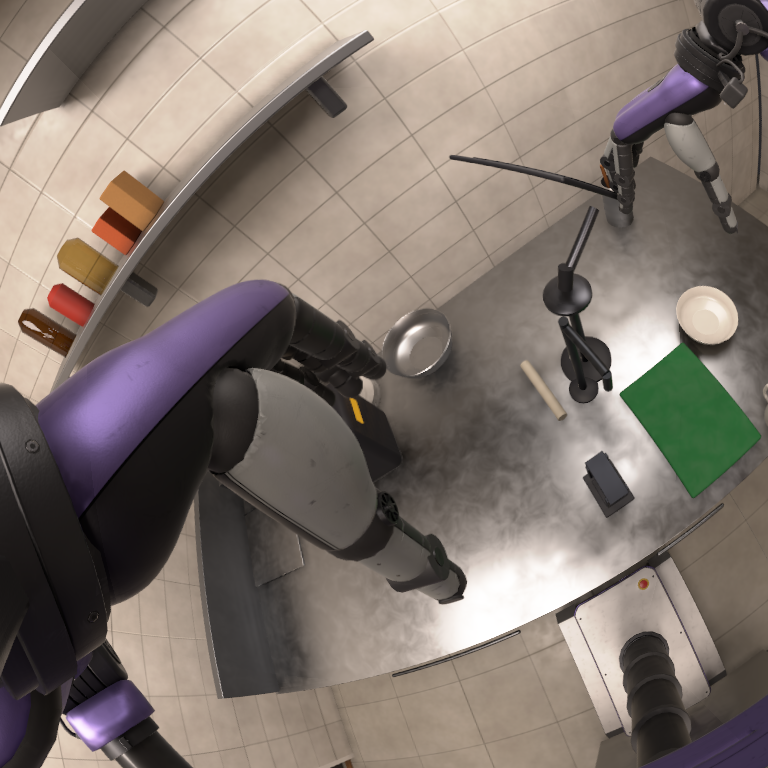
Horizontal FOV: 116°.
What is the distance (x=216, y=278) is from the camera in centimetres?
115.3

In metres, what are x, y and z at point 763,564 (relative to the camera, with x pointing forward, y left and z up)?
(0.922, -1.679, -0.799)

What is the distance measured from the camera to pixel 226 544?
1367 millimetres

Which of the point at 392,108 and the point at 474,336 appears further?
the point at 474,336

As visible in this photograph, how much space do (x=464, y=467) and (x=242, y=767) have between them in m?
1.809

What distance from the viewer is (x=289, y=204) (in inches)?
41.56

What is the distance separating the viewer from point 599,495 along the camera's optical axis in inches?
32.64

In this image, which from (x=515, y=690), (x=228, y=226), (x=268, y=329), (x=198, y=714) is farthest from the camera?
(x=515, y=690)

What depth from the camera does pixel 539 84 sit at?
3.027ft

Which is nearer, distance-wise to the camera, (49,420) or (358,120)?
(49,420)

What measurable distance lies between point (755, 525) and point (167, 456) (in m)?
2.061

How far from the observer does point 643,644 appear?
86.0 cm

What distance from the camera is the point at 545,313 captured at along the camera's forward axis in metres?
1.164

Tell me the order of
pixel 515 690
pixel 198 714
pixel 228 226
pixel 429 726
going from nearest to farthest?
pixel 228 226 < pixel 198 714 < pixel 515 690 < pixel 429 726

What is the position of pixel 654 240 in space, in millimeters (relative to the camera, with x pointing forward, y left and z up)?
(1010, -936, 496)

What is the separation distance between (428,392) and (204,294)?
0.852 m

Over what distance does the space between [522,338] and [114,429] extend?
1.228 m

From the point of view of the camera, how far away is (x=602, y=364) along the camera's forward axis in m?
0.656

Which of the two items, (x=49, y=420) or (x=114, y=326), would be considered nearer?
(x=49, y=420)

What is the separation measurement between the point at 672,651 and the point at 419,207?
6.239ft

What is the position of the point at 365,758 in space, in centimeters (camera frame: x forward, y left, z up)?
(146.2, 11.0, -223.0)

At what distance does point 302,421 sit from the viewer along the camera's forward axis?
13.1 cm

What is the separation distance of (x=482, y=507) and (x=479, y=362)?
0.480 meters
